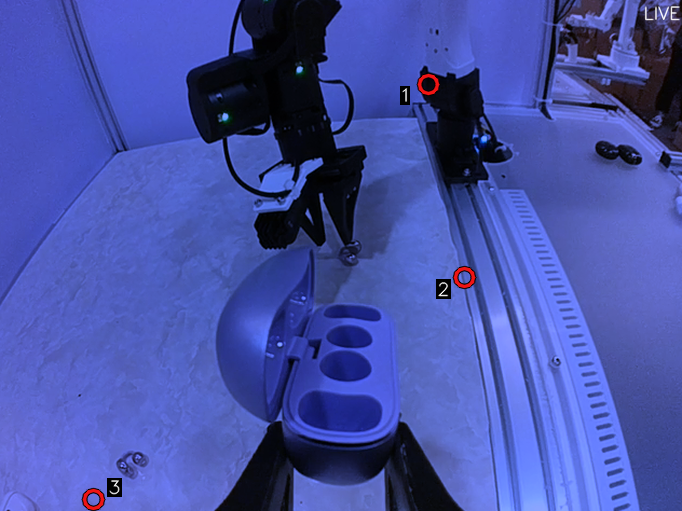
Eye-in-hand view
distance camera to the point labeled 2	39 cm
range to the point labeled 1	49 cm
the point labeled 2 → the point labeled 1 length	29 cm
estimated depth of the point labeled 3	23 cm
